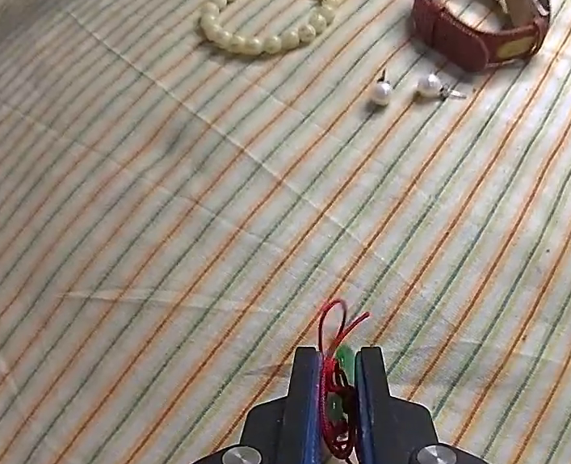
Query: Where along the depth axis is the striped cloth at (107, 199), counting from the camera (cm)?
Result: 17.5 cm
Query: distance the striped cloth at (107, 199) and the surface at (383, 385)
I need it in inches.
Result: 4.8 in
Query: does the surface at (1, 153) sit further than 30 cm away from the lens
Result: No
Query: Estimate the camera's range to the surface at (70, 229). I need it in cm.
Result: 17.2 cm
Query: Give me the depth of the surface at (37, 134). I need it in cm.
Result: 19.4 cm
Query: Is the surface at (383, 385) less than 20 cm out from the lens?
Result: Yes
